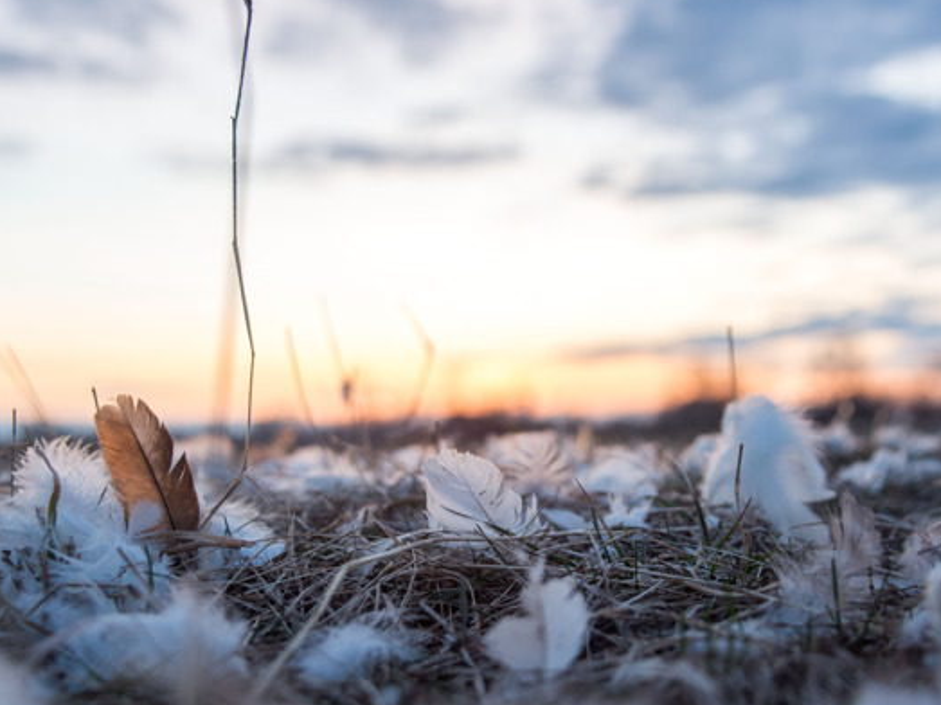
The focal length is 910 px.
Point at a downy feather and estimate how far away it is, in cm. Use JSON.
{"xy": [769, 466], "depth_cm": 36.2}
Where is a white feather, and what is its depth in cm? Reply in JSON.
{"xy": [157, 646], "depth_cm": 23.1}
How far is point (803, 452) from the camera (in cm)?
36.1
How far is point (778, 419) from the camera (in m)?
0.373
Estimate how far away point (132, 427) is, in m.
0.300
